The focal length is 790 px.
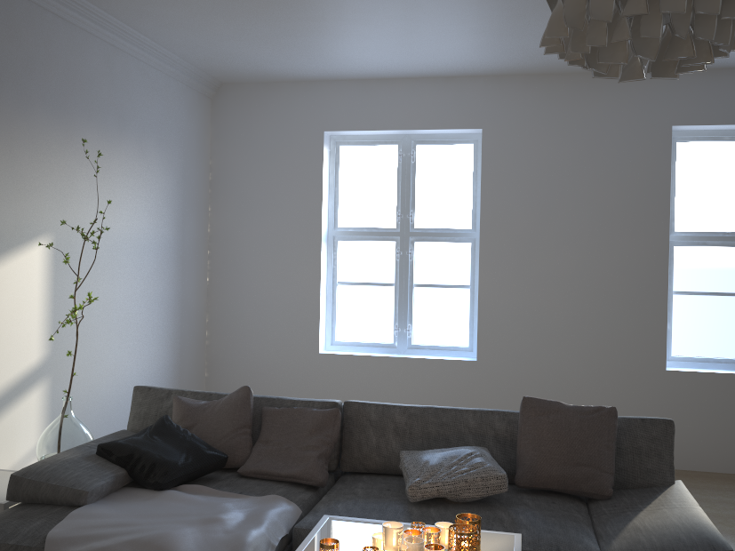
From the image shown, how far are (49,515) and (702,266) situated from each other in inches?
186

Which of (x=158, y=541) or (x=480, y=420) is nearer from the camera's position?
(x=158, y=541)

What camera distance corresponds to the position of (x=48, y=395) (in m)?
4.16

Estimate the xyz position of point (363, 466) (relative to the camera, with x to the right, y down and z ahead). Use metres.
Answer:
(-0.02, 0.87, 3.63)

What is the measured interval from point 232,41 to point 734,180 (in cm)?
366

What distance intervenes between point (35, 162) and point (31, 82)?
402mm

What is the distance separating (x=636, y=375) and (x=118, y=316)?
11.7ft

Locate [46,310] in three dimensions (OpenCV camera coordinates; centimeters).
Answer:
(-170, 19, 412)

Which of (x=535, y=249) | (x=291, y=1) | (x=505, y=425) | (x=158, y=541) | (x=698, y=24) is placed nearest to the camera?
(x=698, y=24)

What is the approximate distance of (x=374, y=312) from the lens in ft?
20.5

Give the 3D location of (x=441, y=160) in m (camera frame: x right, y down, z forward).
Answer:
(0.57, -0.89, 6.14)

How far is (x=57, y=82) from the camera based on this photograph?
13.6ft

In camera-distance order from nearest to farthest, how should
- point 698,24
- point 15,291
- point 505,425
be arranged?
point 698,24 < point 505,425 < point 15,291

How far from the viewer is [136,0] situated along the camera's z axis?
13.8 ft

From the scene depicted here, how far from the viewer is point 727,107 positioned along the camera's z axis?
5503mm

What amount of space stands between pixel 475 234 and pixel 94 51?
9.88ft

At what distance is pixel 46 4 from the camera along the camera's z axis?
401 cm

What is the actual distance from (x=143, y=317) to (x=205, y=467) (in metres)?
2.10

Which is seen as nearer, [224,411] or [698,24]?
[698,24]

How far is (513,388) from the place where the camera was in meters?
5.80

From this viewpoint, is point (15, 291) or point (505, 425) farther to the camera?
point (15, 291)

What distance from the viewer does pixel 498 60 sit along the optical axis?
17.6 ft

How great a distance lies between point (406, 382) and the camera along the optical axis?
19.5ft
